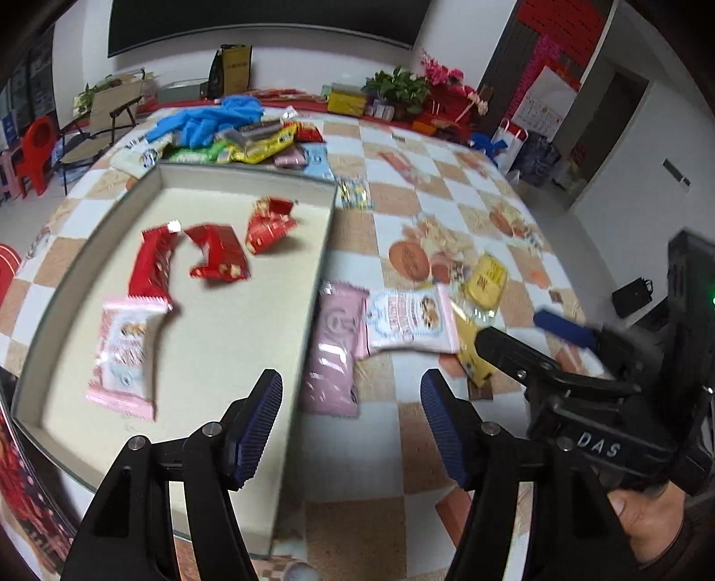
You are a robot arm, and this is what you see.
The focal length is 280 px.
Q: How far back from the lens is the point at column 356, row 355 in inches? Leave out the unit.
A: 7.3
Q: Could you estimate how far the white-pink cookie packet near column 409, row 317 is from the camera in inches? Leave out the unit.
A: 7.6
Q: Depth reading at the mauve packet near column 335, row 349 in inches? Leave out the unit.
A: 6.9
Q: Give the depth of the pink cracker packet near column 123, row 358 relative to the camera. Measure in inches. Leave out the unit.
A: 4.9
Q: depth of the point at column 526, row 161
Measure in inches. Leave out the unit.
A: 48.3
Q: am i right that the point at column 331, row 128 is further from camera than the point at column 272, row 140
Return a boolean.
A: True
Q: Find the depth of the point at column 536, row 216. Measure in inches. Leave out the unit.
A: 66.5
Q: How far is it from the pink cracker packet near column 123, row 358 over to the mauve packet near column 335, row 349 in inches? Leave out the unit.
A: 5.5
